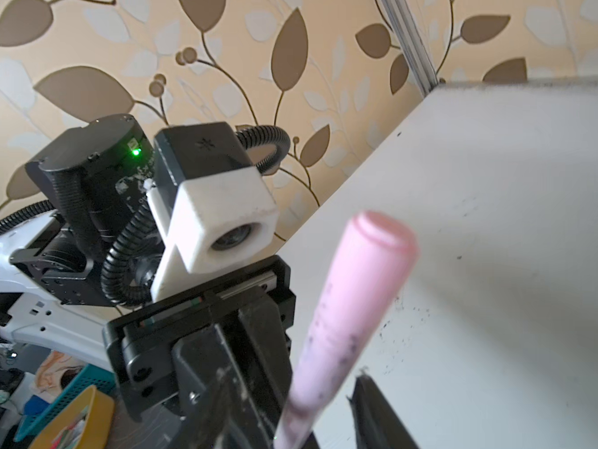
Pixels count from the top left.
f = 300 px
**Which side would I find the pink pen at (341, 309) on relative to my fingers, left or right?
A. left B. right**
B

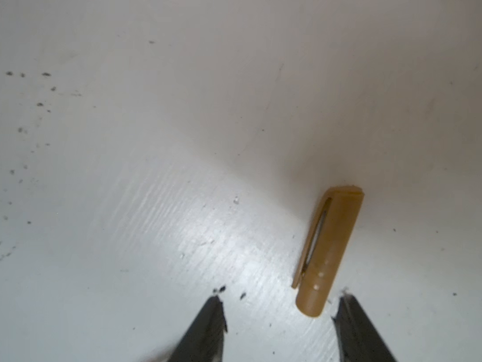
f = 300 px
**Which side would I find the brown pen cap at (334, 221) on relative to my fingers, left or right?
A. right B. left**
A

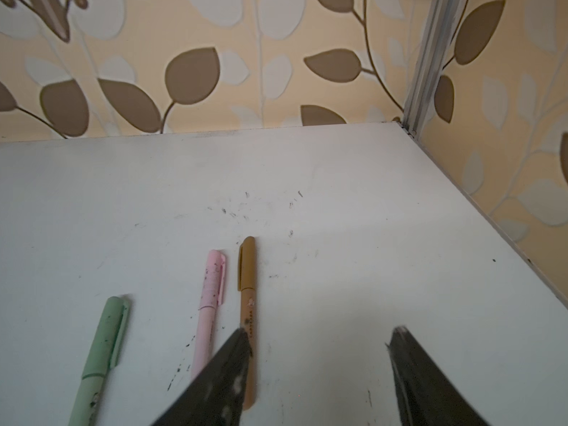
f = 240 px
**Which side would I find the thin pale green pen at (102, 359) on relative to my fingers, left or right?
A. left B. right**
A

